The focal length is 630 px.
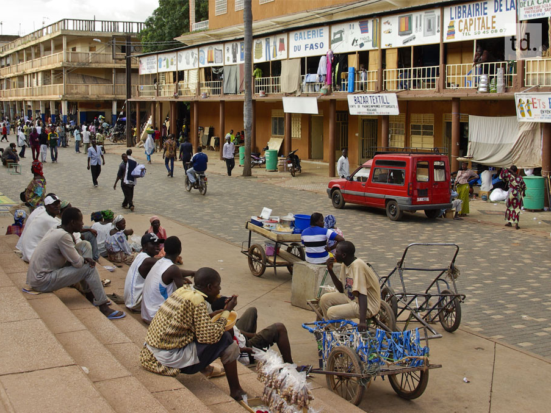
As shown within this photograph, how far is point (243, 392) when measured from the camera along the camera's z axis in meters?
5.61

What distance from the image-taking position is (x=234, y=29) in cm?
3926

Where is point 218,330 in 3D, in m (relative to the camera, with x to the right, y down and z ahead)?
(-0.49, 1.07, 5.43)

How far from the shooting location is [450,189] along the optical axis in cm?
1720

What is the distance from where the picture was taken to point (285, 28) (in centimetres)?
2963

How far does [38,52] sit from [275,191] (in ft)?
180

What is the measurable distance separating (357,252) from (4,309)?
778cm

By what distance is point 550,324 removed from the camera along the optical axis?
866 cm

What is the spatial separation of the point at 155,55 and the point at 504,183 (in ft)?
92.8

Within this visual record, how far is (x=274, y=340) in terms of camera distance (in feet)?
21.1

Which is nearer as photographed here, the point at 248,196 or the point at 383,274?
the point at 383,274

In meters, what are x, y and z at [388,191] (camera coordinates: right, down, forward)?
(3.10, -0.42, 17.31)

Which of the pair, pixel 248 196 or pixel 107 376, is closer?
pixel 107 376

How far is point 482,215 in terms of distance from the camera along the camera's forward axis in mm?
18243

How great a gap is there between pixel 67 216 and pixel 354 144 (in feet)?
80.1

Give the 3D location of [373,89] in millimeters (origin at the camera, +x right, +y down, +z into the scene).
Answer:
(3916, -4675, 25443)

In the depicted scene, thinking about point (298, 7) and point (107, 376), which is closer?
point (107, 376)

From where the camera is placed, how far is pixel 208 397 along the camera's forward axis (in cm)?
542

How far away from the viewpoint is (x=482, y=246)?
45.1 ft

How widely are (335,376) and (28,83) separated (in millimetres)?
70059

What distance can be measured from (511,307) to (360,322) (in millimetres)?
3938

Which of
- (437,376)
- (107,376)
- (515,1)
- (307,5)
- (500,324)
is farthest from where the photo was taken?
(307,5)

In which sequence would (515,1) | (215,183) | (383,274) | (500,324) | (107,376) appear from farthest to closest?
1. (215,183)
2. (515,1)
3. (383,274)
4. (500,324)
5. (107,376)
